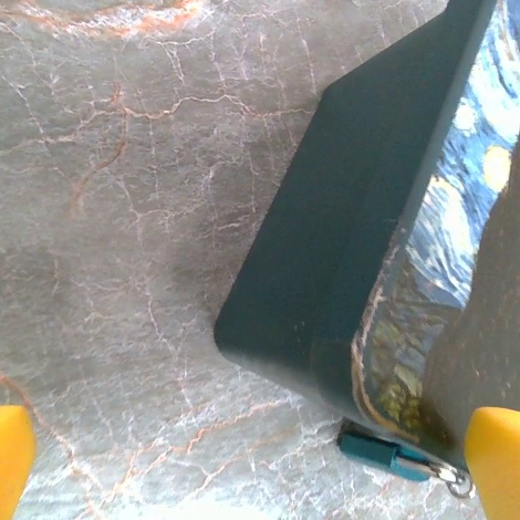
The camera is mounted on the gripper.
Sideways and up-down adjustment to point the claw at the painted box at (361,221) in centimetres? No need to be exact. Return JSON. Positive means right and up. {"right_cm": 3, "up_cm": 4}
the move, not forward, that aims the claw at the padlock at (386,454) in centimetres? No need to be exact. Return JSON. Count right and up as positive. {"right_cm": 5, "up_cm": -5}
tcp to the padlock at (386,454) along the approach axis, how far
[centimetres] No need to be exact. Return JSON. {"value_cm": 4}
